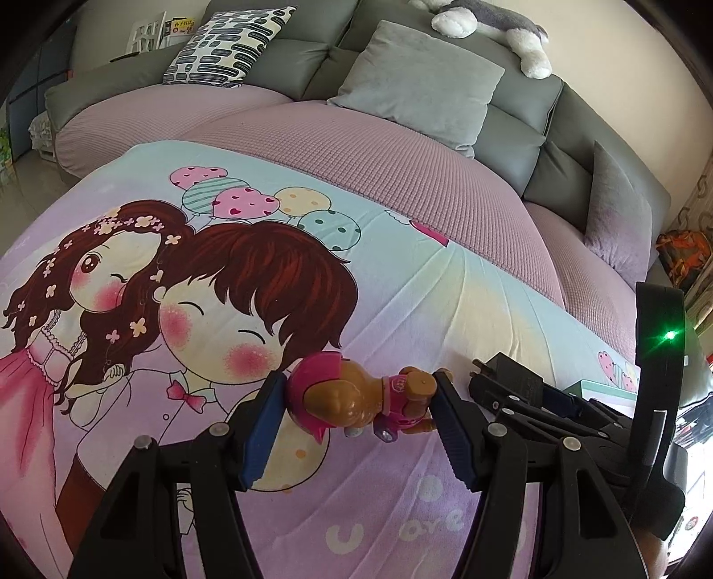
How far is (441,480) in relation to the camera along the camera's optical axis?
14.3 cm

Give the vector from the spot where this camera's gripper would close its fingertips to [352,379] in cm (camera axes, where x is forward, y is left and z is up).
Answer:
(-3.0, 0.1, 0.7)

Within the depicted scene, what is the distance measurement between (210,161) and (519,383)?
392 millimetres

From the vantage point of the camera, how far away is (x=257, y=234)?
0.687ft

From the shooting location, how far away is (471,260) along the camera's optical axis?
29.4cm

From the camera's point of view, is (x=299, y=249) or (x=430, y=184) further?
(x=430, y=184)

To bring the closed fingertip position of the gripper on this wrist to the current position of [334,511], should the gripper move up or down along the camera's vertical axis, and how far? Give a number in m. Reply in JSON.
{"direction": "down", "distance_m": 0.076}

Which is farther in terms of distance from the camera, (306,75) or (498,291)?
(306,75)

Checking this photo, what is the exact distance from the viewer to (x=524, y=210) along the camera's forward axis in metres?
0.552

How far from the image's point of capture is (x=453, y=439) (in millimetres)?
78

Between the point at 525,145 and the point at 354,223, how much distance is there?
786 millimetres

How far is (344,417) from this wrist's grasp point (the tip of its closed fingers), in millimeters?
40

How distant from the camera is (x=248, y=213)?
0.222 m

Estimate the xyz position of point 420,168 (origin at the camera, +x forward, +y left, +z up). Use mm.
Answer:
(422, -113, 241)

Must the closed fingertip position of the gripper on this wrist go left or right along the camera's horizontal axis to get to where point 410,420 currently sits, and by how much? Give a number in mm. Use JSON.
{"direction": "right", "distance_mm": 23}

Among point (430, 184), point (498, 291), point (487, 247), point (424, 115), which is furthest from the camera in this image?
point (424, 115)

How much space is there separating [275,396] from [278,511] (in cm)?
7.7

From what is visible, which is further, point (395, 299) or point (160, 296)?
point (395, 299)

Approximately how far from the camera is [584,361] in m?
0.251

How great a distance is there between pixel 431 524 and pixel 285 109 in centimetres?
69.7

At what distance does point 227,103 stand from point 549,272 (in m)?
0.783

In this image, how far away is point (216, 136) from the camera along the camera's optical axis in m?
0.345

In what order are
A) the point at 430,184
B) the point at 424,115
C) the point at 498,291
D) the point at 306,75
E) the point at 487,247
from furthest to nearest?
the point at 306,75, the point at 424,115, the point at 430,184, the point at 487,247, the point at 498,291

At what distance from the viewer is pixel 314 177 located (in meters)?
0.324

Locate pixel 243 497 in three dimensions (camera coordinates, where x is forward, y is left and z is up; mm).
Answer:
(109, 59, -99)

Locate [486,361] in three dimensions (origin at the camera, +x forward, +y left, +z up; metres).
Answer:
(0.205, -0.108, -0.045)

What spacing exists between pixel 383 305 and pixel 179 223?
0.604 feet
